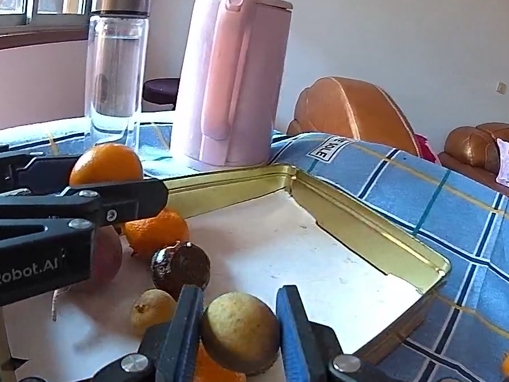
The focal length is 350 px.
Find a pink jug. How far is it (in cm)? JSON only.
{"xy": [239, 34], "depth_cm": 31.3}
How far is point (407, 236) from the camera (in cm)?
25.6
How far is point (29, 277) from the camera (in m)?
0.08
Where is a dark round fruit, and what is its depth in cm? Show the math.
Position in the image: (179, 264)
Endpoints: (153, 281), (208, 257)
Apparent size = √((208 - 153)² + (281 - 257)²) = 60 px
Physical size ≈ 4.0 cm
Depth = focal length · physical size / apparent size = 350 · 4.0 / 60 = 23.3 cm
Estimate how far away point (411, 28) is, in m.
2.05
